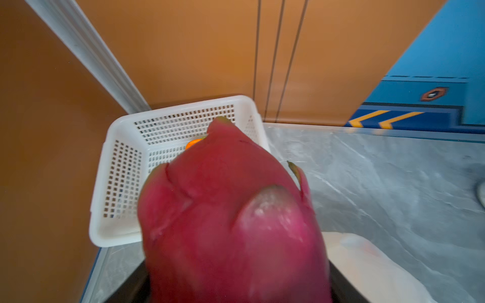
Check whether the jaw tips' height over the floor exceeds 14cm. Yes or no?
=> Yes.
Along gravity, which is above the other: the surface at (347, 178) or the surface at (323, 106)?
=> The surface at (323, 106).
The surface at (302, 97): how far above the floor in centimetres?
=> 9cm.
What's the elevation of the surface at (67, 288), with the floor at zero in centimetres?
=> 2cm.
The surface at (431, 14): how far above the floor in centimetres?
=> 26cm.
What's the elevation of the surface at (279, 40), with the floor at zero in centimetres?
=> 22cm.
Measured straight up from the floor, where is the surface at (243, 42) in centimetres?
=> 22cm.
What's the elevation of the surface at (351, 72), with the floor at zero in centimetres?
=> 16cm.
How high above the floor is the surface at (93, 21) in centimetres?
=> 25cm.
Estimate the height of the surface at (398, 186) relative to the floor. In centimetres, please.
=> 0cm.
